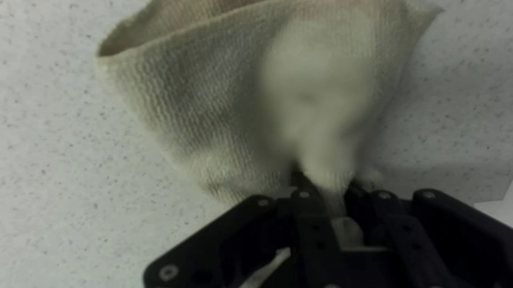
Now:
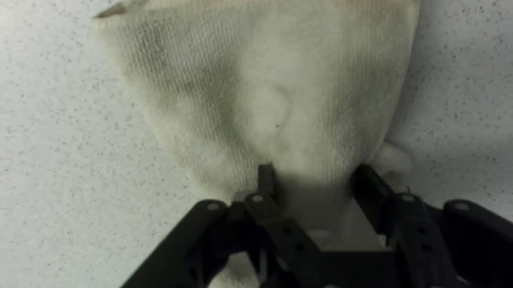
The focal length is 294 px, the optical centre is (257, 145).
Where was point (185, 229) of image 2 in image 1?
on the gripper
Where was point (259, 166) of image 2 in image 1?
moved
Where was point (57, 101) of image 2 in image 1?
out of view
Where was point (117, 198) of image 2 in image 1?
out of view
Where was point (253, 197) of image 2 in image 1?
on the gripper
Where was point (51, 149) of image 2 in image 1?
out of view
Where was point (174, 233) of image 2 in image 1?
on the gripper
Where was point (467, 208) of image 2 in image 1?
on the gripper
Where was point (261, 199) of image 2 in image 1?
on the gripper
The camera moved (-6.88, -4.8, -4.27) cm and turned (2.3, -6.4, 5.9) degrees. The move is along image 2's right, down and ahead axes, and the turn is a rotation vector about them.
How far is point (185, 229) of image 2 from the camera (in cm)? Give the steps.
Same point in image 1: it moves with the camera, so can't triangulate
Estimated depth ≈ 10.4 cm
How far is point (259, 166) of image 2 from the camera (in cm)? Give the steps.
Same point in image 1: it moved, so can't triangulate
Estimated depth ≈ 15.9 cm
